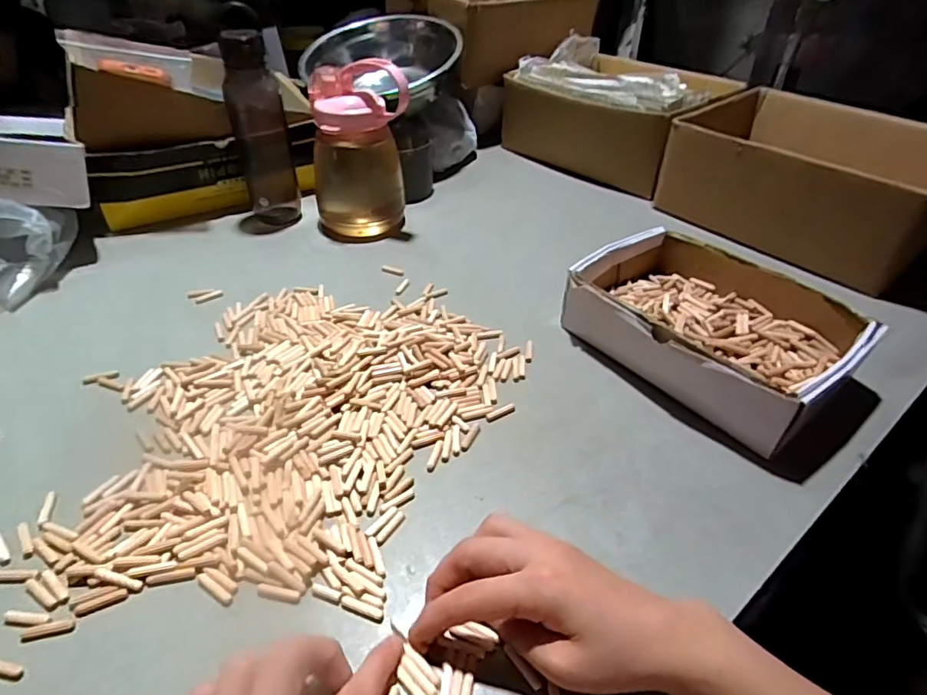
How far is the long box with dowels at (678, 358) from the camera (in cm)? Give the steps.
Opposite edges: (586, 255), (821, 407)
Actual span ≈ 27.9 cm
Span in pixels = √((821 - 586)² + (407 - 255)²) = 280 px
Focal length ≈ 540 px
Distance from the camera = focal length × actual span / span in pixels = 540 × 27.9 / 280 = 53.8 cm
